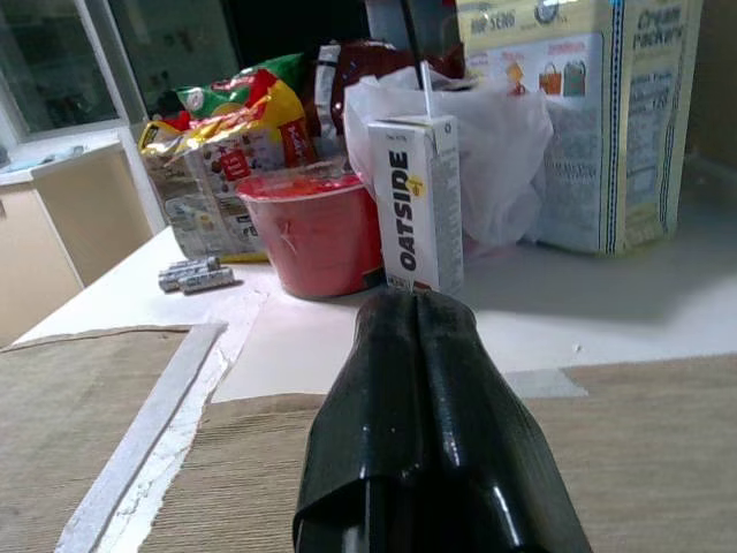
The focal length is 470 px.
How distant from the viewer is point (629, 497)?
16.3cm

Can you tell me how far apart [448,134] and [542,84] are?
0.278ft

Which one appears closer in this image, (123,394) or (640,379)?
(640,379)

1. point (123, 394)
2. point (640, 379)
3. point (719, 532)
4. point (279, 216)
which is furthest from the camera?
point (279, 216)

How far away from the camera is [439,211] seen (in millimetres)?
280

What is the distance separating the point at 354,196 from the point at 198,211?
190mm

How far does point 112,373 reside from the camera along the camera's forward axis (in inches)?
11.51

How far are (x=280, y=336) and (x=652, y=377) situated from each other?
0.688 ft

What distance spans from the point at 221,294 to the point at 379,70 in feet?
0.74

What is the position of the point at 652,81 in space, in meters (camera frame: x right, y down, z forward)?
(0.169, -0.118, 0.280)

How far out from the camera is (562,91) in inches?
11.31

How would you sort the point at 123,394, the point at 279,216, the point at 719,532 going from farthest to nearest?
the point at 279,216, the point at 123,394, the point at 719,532

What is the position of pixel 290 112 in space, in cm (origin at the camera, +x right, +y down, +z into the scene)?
(-7.2, -14.2, 40.5)

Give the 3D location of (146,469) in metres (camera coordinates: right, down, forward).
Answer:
(-0.104, 0.089, 0.213)

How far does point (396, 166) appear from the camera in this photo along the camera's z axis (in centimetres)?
27.6

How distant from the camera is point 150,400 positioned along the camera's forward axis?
0.858 ft

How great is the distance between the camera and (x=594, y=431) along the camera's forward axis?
19.1 centimetres

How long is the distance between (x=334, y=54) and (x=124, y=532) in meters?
0.37

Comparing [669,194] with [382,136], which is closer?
[382,136]

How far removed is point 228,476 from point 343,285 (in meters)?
0.16

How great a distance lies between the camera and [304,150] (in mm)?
415

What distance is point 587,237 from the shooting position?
31.8 cm
